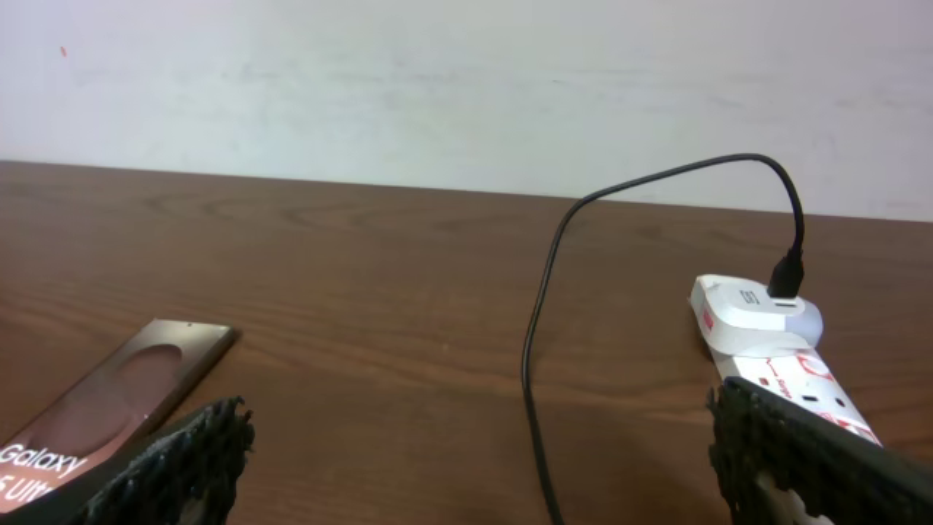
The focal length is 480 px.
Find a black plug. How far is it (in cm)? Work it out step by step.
Pixel: (789, 270)
Edges: (780, 297), (796, 250)
Apparent span = sqrt((796 - 780)^2 + (297 - 250)^2) = 50 px
Physical span: about 3.3 cm
Distance from the camera = focal length * physical span / apparent span = 480 * 3.3 / 50 = 31.7 cm
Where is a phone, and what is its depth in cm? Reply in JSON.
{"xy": [118, 403], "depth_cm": 30.8}
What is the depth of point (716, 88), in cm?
52.0
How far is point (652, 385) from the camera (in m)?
0.329
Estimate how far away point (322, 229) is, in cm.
54.0
